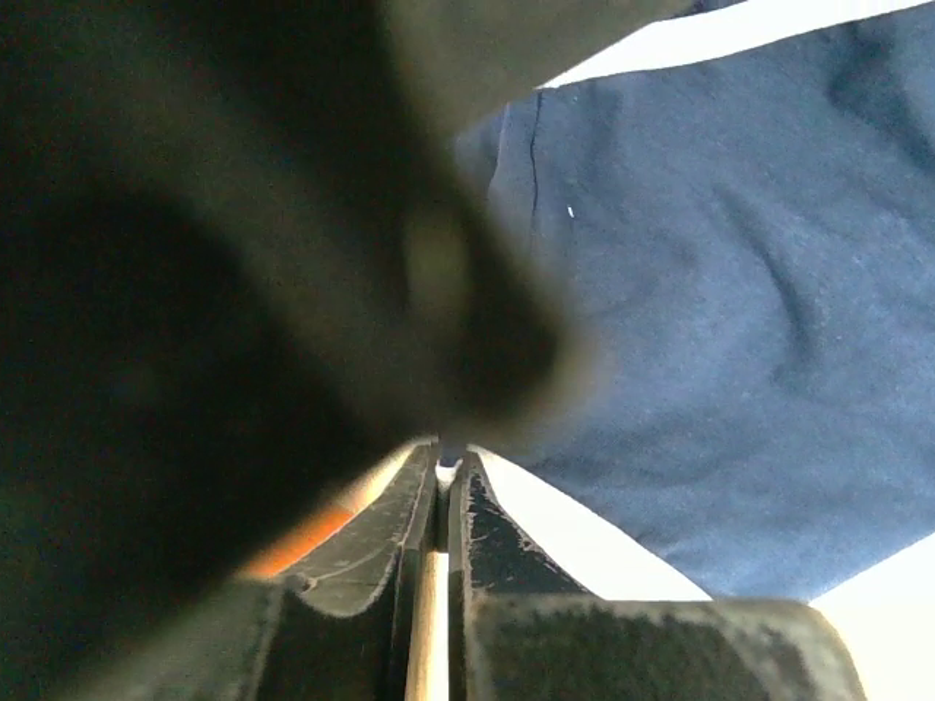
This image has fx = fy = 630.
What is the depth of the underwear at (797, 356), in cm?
17.1
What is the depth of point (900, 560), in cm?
17.9
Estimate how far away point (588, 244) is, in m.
0.163
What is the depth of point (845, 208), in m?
0.153
